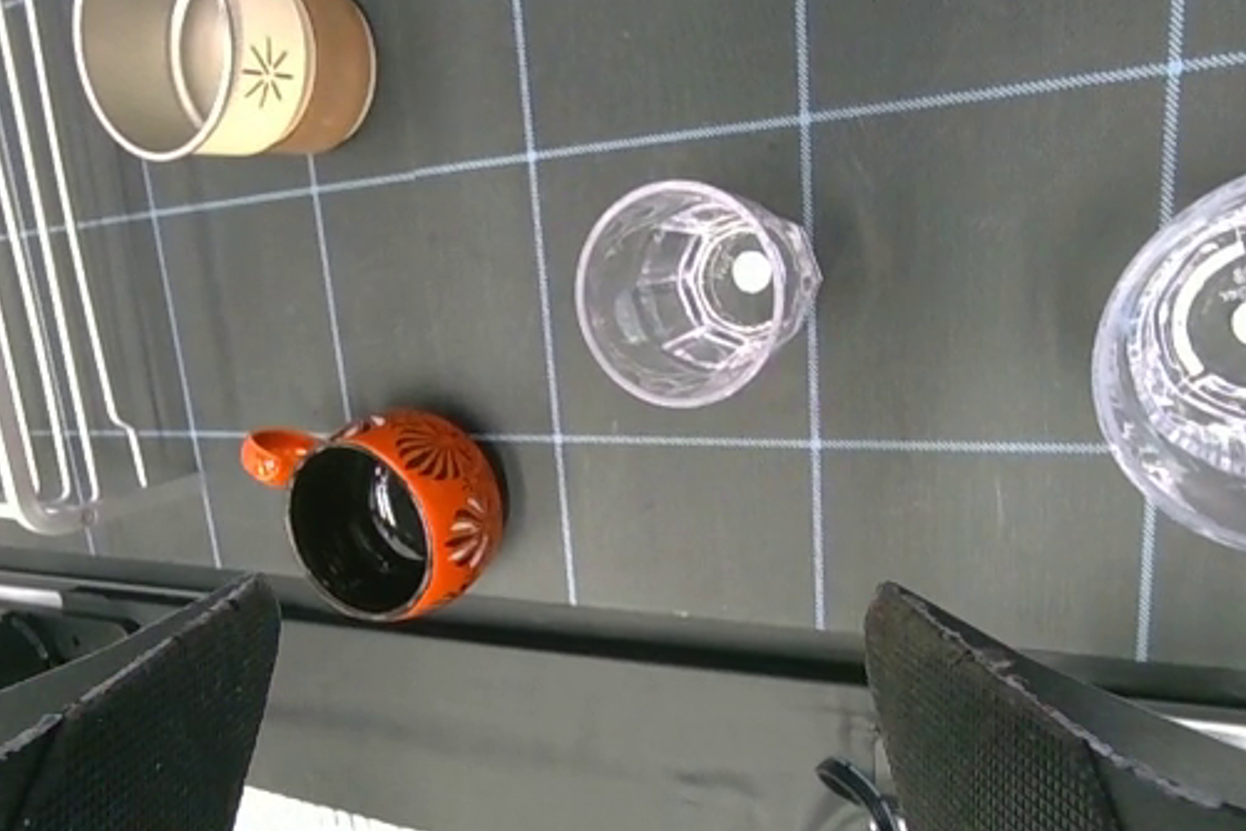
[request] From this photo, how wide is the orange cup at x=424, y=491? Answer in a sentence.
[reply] I'd say 3.4 inches.
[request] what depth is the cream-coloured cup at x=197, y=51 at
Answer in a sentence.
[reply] I'd estimate 15.1 inches.
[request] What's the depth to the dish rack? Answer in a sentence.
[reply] The dish rack sits about 16.2 inches away.
